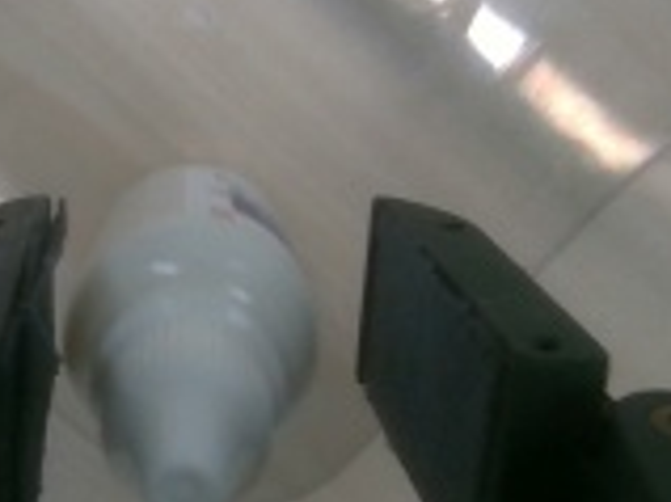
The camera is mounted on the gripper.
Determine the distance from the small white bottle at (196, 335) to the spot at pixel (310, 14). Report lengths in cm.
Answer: About 8.8 cm
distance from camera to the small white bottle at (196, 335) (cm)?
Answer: About 7.8 cm
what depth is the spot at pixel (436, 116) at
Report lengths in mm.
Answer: About 160 mm
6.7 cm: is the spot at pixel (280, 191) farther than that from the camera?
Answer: Yes
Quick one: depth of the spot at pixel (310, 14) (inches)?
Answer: About 6.0 in
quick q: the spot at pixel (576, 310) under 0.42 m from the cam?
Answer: Yes
